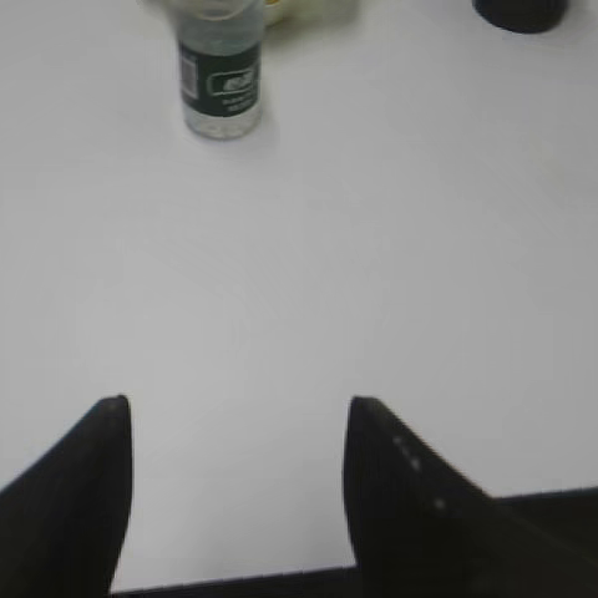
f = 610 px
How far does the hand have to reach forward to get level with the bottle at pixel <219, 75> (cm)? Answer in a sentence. Depth-wise, along the approach, the bottle at pixel <219, 75> lies in front of the fingers by 32.6 centimetres.
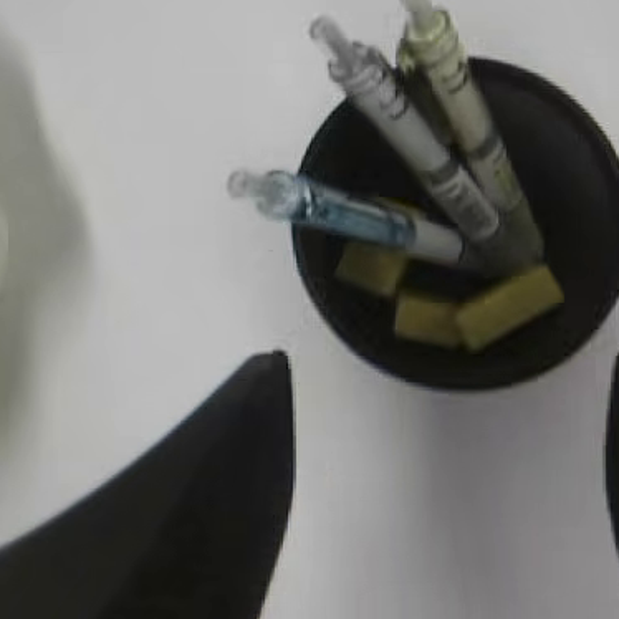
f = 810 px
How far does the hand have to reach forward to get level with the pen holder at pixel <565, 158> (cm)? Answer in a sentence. Depth-wise, along the approach, the pen holder at pixel <565, 158> lies in front of the fingers by 10.7 centimetres.
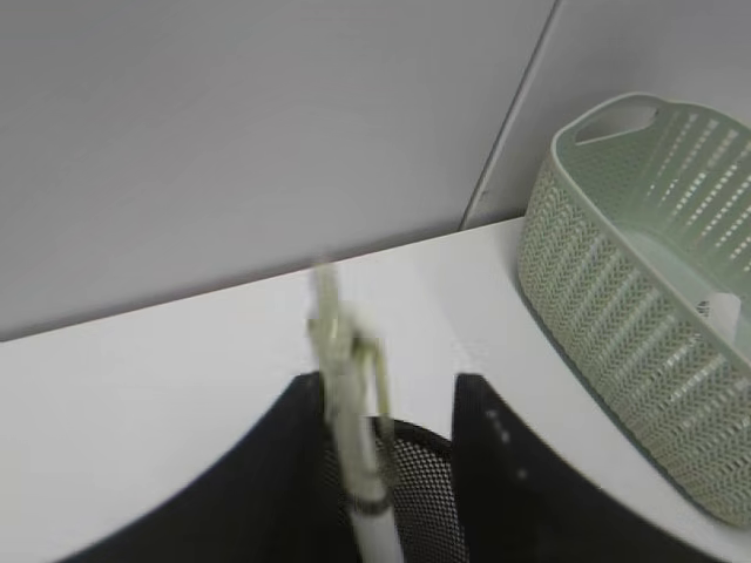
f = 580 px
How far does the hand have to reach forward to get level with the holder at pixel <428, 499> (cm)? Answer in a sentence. Depth-wise, along the approach, the holder at pixel <428, 499> lies in front of the fingers by 3.4 centimetres.
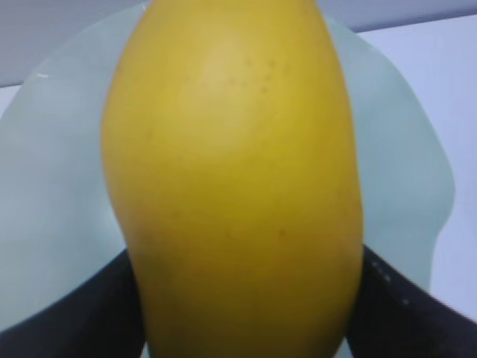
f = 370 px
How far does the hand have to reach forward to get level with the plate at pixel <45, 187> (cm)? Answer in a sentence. Depth-wise, along the approach, the plate at pixel <45, 187> lies in front of the fingers by 6.6 centimetres.
